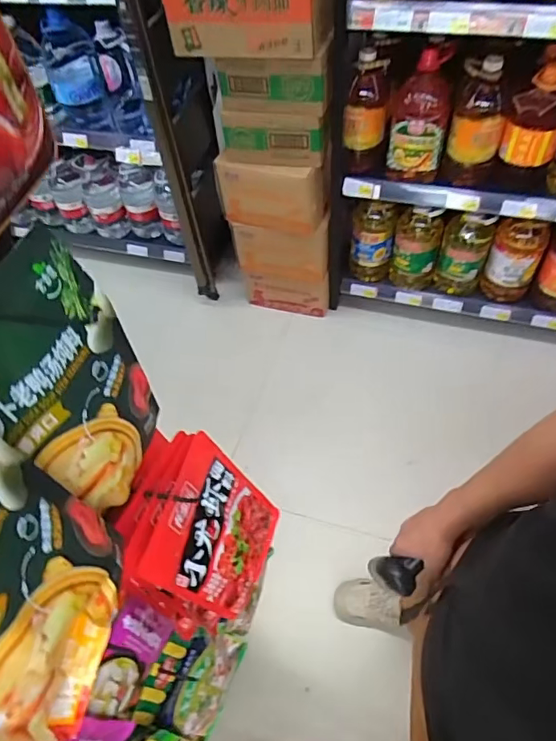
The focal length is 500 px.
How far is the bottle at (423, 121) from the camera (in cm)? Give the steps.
Opposite edges: (431, 42), (413, 183)
Actual size: about 39.0 cm
Size in the image = sqrt((431 - 413)^2 + (183 - 42)^2) = 142 px
Depth = focal length * actual size / size in the image = 500 * 39.0 / 142 = 137.3 cm
